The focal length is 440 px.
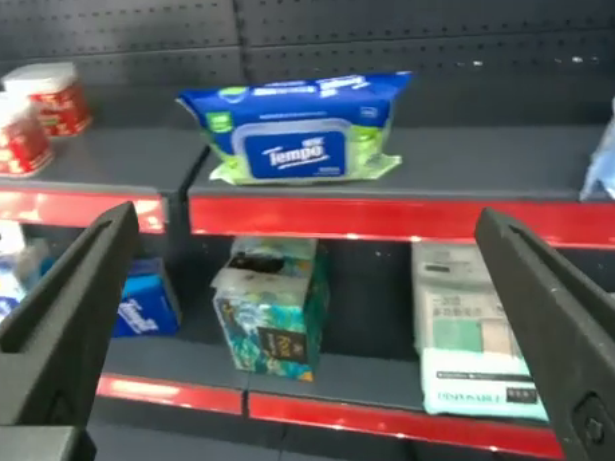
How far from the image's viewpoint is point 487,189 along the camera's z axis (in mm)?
406

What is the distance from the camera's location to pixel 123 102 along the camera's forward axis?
0.62 meters

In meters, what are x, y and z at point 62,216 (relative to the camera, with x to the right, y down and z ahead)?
(-0.267, -0.015, 0.463)

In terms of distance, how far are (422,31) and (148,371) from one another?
2.121ft

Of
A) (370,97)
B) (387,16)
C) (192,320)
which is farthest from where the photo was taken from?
(192,320)

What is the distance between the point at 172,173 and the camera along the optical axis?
1.502ft

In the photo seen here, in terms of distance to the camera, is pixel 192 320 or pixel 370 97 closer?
pixel 370 97

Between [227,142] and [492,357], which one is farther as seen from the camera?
[492,357]

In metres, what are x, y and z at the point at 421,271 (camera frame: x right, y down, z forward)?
(0.184, 0.067, 0.723)

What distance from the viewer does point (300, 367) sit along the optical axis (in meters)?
0.65

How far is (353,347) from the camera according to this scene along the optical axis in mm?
723

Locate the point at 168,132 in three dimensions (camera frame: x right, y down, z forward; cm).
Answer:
(-17.3, -12.2, 54.1)

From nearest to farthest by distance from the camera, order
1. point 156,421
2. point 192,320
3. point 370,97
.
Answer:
point 370,97 < point 192,320 < point 156,421

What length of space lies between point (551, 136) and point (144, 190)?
1.387 feet

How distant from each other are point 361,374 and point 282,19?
1.740 ft

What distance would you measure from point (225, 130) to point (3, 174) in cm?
28.9

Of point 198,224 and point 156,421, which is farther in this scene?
point 156,421

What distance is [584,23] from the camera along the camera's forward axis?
1.841 ft

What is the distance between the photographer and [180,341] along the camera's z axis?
29.05 inches

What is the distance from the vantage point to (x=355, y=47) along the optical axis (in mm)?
605

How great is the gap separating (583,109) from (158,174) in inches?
18.63

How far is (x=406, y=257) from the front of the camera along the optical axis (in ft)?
2.69

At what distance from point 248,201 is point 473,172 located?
0.710 feet
